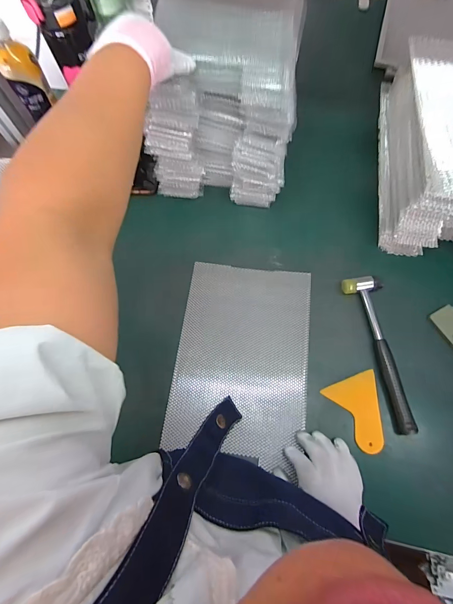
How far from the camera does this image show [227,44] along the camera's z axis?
420mm

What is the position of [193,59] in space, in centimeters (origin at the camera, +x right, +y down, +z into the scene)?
(-4.2, -31.6, 39.6)

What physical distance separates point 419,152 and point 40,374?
532 millimetres

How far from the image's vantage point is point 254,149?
1.472 feet

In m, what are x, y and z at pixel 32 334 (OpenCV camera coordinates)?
(-0.105, 0.017, 0.164)

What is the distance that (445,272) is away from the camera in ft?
1.671

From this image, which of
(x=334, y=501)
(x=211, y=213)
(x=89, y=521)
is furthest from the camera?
(x=211, y=213)

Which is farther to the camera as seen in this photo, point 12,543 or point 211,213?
point 211,213

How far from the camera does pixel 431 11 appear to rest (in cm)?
73.8

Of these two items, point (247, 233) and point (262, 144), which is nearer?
point (262, 144)

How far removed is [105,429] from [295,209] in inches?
19.30

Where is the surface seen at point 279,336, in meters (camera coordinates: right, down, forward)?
(0.085, 0.055, 0.490)

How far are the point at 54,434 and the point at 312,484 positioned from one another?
0.323 metres

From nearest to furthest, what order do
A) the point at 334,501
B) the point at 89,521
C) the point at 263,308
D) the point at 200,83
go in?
the point at 89,521
the point at 334,501
the point at 200,83
the point at 263,308

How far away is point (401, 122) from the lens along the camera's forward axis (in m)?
0.515

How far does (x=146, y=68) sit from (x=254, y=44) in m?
0.215

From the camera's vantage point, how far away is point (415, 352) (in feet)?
1.499

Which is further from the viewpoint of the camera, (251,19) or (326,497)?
(251,19)

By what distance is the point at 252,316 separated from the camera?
1.669ft

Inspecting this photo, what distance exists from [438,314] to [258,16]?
0.524m

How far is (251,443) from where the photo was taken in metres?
0.428

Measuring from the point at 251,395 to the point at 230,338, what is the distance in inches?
3.76

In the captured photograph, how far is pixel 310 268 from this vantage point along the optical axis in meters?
0.536
